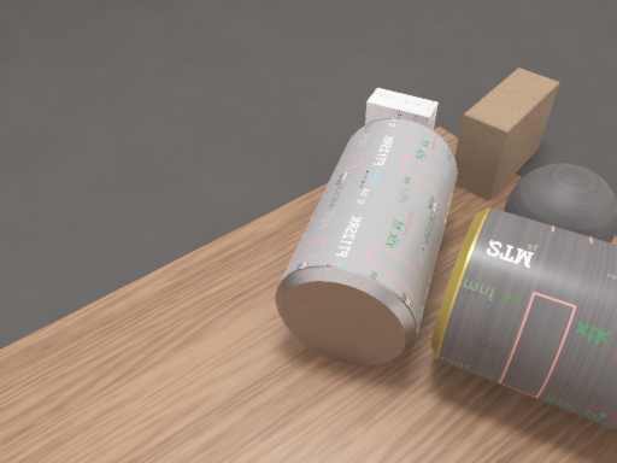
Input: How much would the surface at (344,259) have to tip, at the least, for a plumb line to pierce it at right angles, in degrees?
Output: 5
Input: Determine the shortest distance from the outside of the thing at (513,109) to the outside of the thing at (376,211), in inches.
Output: 1.1
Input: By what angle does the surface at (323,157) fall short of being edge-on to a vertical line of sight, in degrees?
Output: 90
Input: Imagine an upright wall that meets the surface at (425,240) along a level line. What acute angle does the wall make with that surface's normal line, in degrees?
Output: 56
